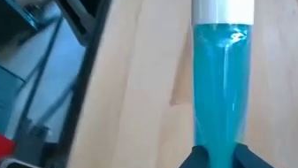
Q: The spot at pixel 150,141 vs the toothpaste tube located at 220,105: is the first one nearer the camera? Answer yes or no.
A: No.
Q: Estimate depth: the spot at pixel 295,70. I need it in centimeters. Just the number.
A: 18.6
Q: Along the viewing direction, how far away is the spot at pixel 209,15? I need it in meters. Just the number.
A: 0.097
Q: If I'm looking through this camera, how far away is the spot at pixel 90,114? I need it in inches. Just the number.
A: 11.1
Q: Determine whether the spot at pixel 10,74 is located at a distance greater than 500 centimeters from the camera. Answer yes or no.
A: No.
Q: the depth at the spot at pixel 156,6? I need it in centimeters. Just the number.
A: 31.9
